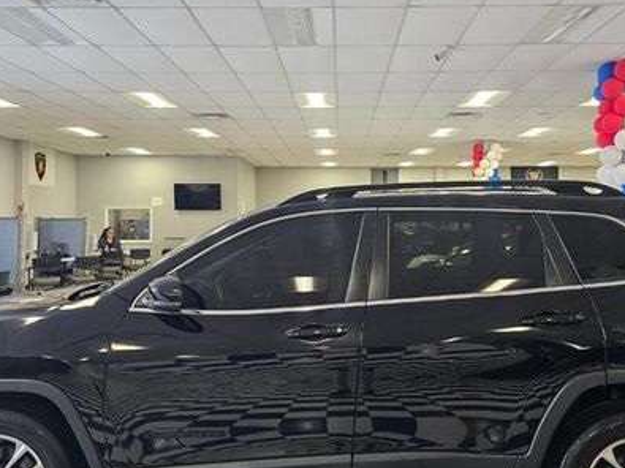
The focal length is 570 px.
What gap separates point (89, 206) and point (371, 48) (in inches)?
455

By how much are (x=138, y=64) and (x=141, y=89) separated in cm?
122

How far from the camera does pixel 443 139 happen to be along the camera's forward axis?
463 inches

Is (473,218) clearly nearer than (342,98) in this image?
Yes

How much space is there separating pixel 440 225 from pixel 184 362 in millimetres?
1143

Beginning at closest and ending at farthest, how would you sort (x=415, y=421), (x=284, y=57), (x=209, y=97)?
(x=415, y=421) → (x=284, y=57) → (x=209, y=97)

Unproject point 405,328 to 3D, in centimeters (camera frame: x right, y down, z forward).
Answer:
(36, 35, 217)

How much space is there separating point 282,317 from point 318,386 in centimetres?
29

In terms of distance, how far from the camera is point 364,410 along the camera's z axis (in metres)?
2.16

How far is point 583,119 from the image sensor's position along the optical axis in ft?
30.9

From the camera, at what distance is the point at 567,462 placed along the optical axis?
216 cm

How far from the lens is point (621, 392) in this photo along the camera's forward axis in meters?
2.21

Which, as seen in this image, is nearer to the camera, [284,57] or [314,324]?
[314,324]

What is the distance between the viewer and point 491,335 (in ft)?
7.02

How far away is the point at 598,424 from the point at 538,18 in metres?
3.67

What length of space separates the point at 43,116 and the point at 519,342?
8985 millimetres

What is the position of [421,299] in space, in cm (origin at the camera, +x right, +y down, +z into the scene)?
(42, 25, 221)

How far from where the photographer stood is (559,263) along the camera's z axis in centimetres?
223

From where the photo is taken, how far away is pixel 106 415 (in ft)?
7.21

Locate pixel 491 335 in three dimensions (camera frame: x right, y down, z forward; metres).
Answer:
(0.67, 0.38, 2.14)

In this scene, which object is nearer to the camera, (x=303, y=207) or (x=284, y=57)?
(x=303, y=207)

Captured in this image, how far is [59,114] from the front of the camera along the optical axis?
9.04m

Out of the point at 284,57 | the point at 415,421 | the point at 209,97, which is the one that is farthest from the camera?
the point at 209,97
